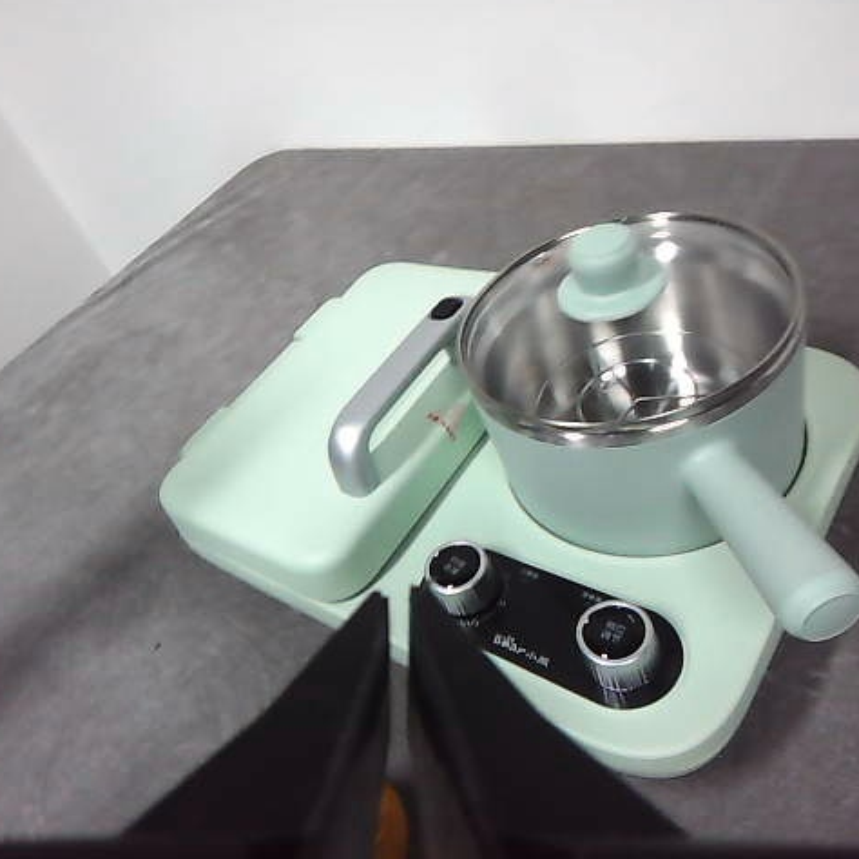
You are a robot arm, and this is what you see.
If objects were handed over in order from the top of the image to the bottom, which of the lid at 555,356 or the knob at 617,631 would be handed over first? the lid
If you index the photo as a matrix with rows counted from the top, does the knob at 617,631 sit in a later row than the lid at 555,356? yes
